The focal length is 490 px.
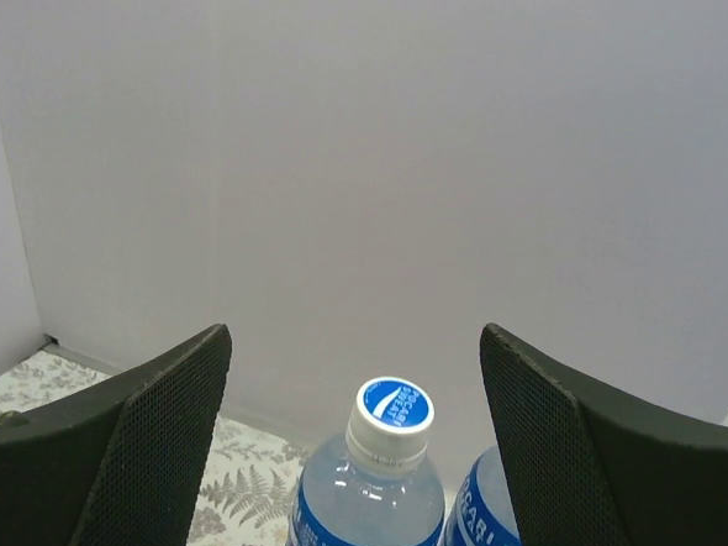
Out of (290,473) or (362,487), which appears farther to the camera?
(290,473)

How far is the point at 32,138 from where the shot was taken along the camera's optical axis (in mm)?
757

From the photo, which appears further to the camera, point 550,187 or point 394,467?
point 550,187

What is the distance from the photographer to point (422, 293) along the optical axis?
2.136 ft

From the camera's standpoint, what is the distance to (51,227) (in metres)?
0.820

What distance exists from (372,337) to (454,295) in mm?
140

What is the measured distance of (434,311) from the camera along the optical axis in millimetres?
655

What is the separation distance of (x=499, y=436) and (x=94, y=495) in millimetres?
96

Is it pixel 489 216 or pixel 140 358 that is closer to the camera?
pixel 489 216

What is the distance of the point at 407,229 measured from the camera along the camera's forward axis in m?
0.623

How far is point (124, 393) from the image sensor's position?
0.090 metres

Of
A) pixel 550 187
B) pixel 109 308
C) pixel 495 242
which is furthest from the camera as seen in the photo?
pixel 109 308

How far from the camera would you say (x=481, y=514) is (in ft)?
0.647

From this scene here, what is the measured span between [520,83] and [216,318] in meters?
0.557

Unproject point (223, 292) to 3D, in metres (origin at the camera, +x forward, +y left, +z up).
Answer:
(0.756, 0.219, -0.030)

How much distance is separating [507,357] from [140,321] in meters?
0.836

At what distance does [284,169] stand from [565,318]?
0.408 meters

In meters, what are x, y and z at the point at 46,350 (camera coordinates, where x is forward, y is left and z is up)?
(0.901, 0.601, -0.146)

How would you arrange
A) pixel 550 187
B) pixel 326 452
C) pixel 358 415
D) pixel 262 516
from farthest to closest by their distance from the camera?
1. pixel 262 516
2. pixel 550 187
3. pixel 326 452
4. pixel 358 415

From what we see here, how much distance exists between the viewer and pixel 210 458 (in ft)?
2.406

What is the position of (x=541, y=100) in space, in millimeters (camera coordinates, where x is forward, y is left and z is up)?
(522, -191, 186)

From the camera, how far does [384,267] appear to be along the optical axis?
2.144 ft

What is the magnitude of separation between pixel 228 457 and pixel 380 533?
24.89 inches
